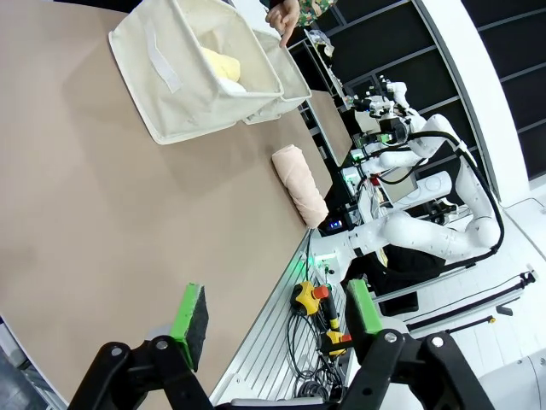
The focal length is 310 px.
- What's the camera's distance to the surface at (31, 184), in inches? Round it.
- 9 inches
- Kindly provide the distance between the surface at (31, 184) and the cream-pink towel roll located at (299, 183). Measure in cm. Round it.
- 60 centimetres
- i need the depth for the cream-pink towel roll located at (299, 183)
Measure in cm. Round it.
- 76 centimetres
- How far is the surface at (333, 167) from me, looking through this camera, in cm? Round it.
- 207 centimetres
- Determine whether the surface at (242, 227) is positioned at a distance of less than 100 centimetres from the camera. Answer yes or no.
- yes
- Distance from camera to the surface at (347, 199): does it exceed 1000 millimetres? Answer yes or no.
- yes
